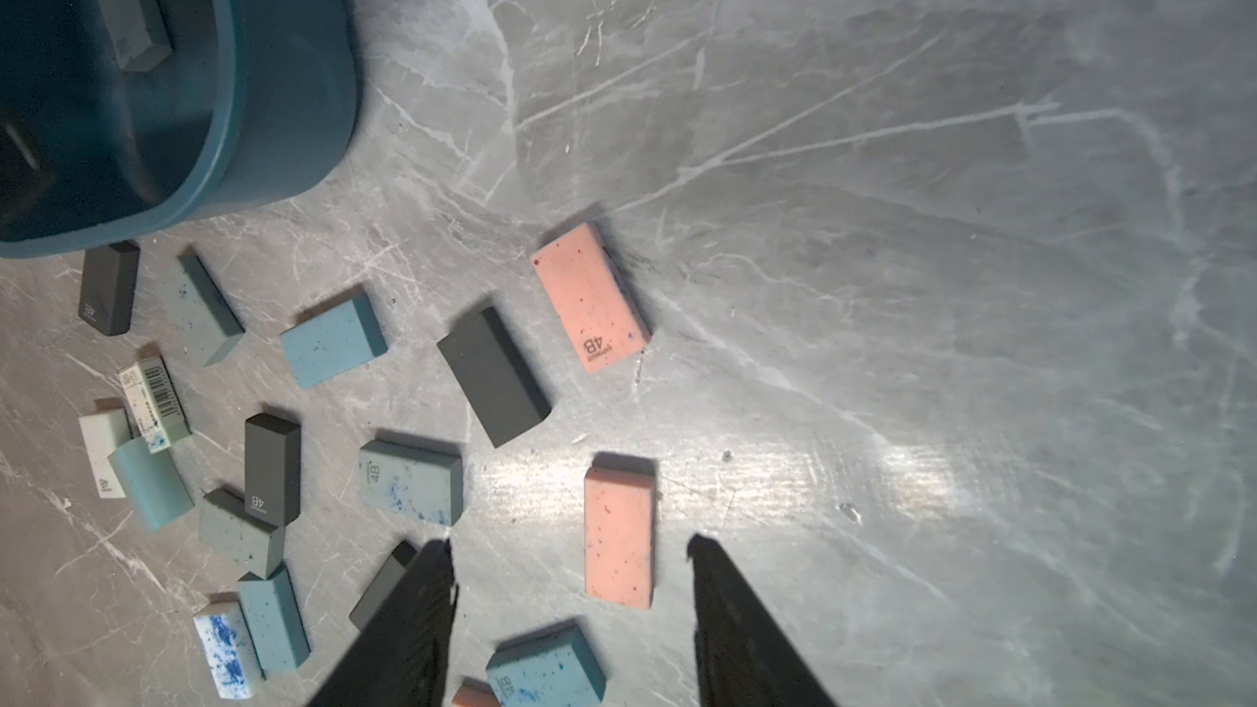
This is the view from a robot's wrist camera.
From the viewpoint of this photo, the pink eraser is 7 in away.
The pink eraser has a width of 1 in.
